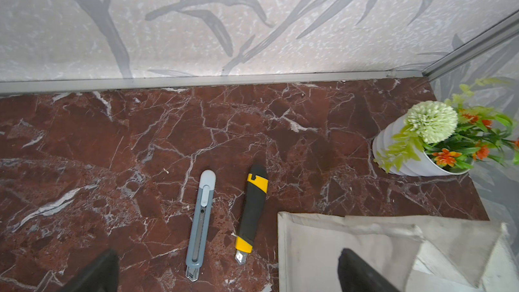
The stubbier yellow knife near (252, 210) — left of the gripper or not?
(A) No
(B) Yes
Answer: (A)
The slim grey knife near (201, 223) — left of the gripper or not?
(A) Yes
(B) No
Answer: (A)
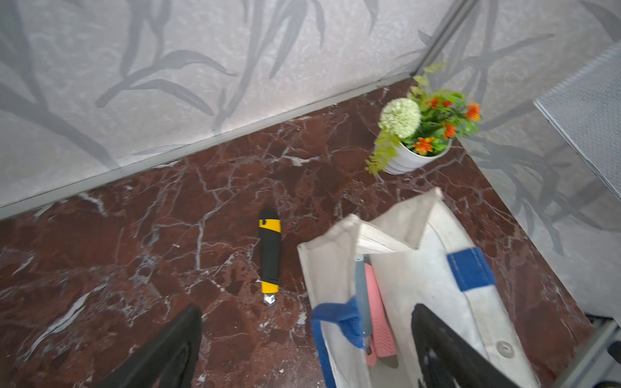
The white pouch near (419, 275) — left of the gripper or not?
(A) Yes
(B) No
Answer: (B)
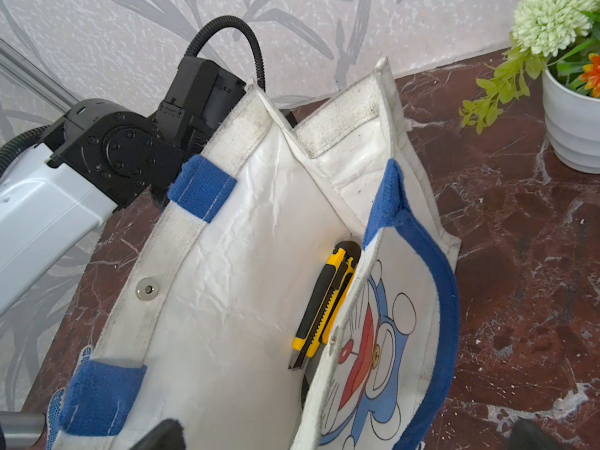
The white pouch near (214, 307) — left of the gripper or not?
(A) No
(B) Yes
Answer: (B)
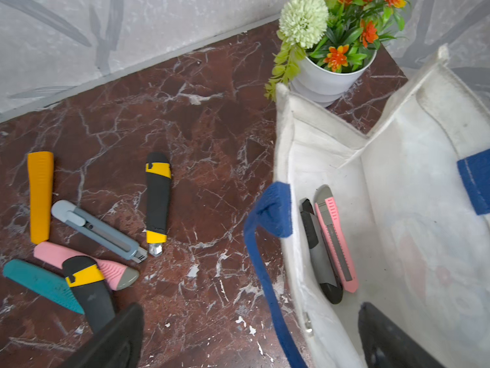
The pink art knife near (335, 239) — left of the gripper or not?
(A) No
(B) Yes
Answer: (A)
